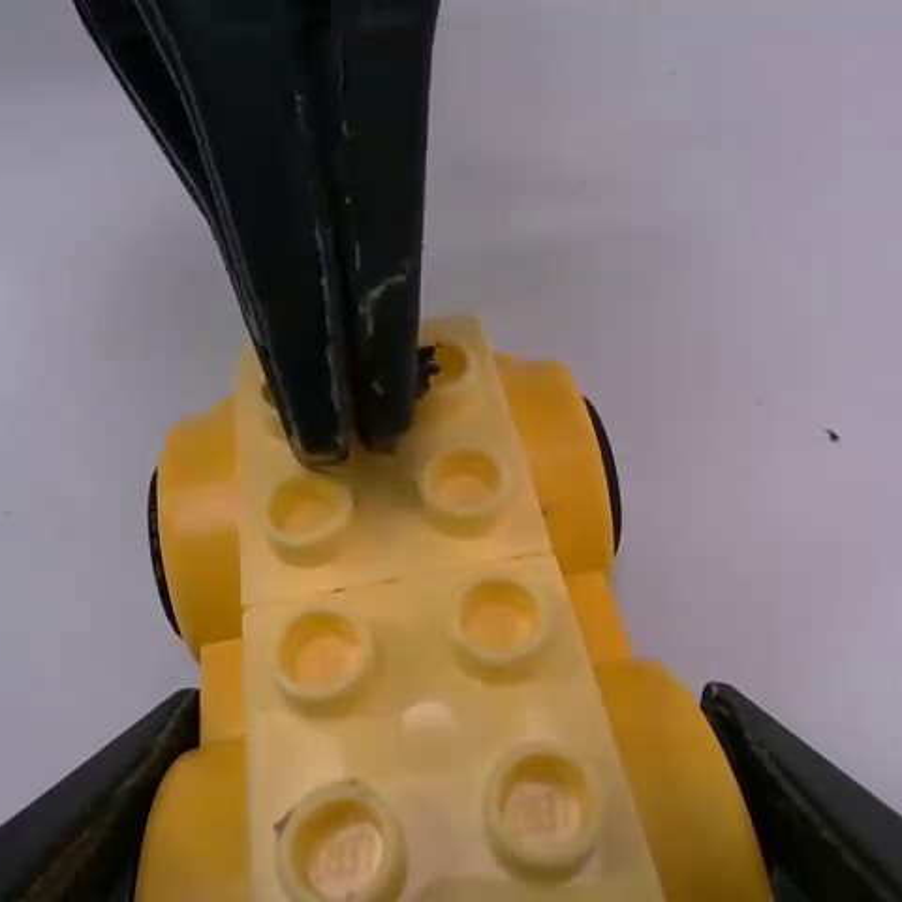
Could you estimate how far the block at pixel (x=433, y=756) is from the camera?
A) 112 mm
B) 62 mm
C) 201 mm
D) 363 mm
B
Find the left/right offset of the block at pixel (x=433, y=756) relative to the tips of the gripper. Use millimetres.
2 mm to the left
